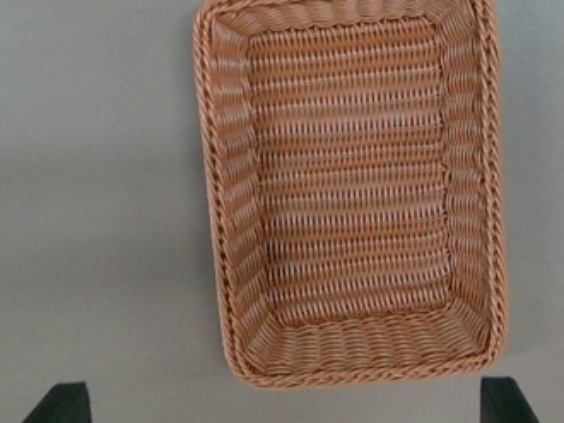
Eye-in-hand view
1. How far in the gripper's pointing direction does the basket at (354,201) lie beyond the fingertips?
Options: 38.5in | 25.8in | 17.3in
17.3in
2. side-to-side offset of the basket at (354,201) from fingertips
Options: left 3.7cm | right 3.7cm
right 3.7cm
